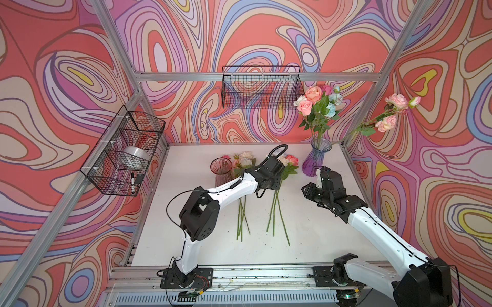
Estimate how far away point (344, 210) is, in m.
0.57
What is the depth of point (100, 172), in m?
0.67
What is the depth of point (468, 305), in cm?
58.4
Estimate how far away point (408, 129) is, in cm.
78.2
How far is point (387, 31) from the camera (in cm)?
80.5
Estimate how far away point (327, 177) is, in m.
0.64
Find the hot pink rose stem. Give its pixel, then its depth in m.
(327, 90), 0.885 m
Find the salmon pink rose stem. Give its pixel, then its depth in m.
(313, 94), 0.779 m
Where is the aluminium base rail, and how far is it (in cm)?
(290, 285), 73.8 cm
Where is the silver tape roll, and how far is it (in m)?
(132, 153), 0.747 m
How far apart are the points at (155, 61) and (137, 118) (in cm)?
29.6
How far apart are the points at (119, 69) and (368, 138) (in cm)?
129.1
